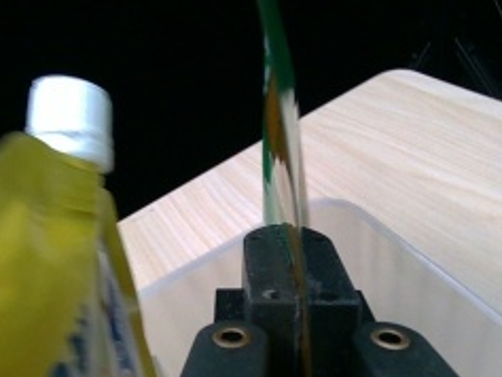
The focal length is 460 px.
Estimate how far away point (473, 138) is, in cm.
36.4
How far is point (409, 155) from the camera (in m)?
0.370
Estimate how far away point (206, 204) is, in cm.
39.1
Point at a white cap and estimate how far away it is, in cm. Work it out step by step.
Pixel: (70, 106)
Endpoints: (31, 96), (109, 133)
Apparent size = sqrt((109 - 31)^2 + (133 - 96)^2) = 86 px
Physical size ≈ 2.2 cm
Distance from the camera = focal length * physical size / apparent size = 460 * 2.2 / 86 = 11.8 cm
